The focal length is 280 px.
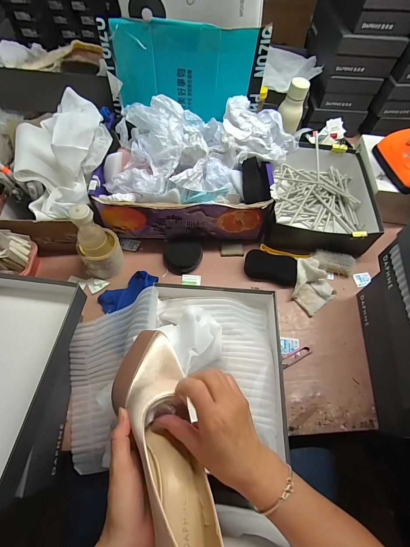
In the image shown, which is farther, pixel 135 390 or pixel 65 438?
pixel 65 438

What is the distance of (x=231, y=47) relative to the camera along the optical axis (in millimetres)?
591

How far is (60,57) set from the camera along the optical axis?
677mm

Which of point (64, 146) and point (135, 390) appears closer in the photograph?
point (135, 390)

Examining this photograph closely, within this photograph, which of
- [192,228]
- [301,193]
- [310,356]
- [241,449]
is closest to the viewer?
[241,449]

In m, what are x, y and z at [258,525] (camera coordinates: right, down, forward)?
(0.068, 0.321, 0.358)

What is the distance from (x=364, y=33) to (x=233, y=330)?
831 millimetres

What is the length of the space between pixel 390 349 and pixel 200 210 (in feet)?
1.460

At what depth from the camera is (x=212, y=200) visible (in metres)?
0.607

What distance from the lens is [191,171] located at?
2.074 feet

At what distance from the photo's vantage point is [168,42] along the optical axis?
59.4 centimetres

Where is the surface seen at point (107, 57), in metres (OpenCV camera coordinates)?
(-0.217, -0.480, 0.624)

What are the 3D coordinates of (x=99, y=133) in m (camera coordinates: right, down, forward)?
(-0.225, -0.298, 0.600)

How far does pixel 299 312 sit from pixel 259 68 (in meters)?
0.563

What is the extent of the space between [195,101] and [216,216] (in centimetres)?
29.8

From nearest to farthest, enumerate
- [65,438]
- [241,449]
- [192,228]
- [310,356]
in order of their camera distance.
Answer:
[241,449] → [65,438] → [310,356] → [192,228]

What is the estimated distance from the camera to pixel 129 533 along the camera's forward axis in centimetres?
26.7

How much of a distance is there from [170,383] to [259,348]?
0.225 metres

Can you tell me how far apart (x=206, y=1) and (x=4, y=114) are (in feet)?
1.840

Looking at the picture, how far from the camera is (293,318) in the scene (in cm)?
63.2

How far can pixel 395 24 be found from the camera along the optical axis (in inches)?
27.95

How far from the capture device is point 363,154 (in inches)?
30.20

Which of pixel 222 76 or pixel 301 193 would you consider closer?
pixel 222 76
